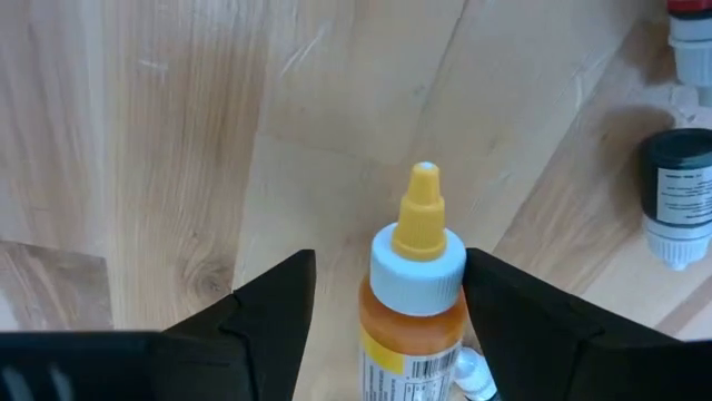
Is the Euclidean distance from the gripper fingertips to the yellow cap at [418, 241] greater than 37 millimetres?
[1] Yes
[2] No
Answer: 2
How far should the yellow cap at [418, 241] move left/right, up/down and forward/back, in the camera's frame, to reach where the orange-bodied bottle at [412, 299] is? Give it in millimeters.
Answer: 2 millimetres left, 15 millimetres down, 1 millimetre forward
